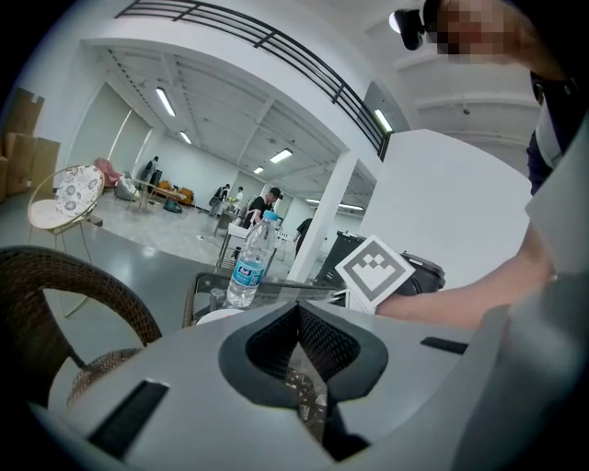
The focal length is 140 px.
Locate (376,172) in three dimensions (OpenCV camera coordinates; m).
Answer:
(1.561, -1.199, 2.329)

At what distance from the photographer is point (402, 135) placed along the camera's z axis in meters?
2.074

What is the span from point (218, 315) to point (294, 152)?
3588mm

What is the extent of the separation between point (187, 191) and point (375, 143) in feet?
19.411

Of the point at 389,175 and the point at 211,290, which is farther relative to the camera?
the point at 389,175

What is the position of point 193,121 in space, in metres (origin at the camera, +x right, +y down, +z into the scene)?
(-2.683, -2.973, 2.555)

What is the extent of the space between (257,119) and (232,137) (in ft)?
5.193

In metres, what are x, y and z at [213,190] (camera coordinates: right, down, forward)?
(-3.098, -1.642, 4.643)

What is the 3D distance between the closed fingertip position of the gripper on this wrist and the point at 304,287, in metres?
0.445

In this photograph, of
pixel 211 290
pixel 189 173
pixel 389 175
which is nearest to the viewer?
pixel 211 290

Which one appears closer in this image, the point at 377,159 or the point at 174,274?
the point at 174,274

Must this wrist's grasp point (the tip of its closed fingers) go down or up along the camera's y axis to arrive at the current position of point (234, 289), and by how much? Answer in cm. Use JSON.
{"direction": "down", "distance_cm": 6.4}

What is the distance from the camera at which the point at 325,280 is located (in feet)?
5.867

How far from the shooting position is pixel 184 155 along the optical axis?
3775mm

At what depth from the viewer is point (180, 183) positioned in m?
4.033

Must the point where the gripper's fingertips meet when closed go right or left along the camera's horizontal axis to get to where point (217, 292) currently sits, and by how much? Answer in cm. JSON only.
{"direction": "left", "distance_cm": 19.2}

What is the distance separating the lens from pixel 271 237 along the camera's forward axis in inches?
11.23

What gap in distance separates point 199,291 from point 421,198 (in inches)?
105.55

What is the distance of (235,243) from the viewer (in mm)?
1559

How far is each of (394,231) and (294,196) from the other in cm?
383.7

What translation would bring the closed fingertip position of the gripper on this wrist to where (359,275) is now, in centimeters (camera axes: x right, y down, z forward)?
(6.1, -0.9, 3.0)

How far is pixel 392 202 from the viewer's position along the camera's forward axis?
6.759 feet

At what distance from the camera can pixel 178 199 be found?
385.9 centimetres

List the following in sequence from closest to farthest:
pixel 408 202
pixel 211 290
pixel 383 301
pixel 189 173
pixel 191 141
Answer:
1. pixel 383 301
2. pixel 211 290
3. pixel 408 202
4. pixel 191 141
5. pixel 189 173

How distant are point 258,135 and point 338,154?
189.3 centimetres

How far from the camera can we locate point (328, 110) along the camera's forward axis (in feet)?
4.939

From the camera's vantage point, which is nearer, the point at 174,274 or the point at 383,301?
the point at 383,301
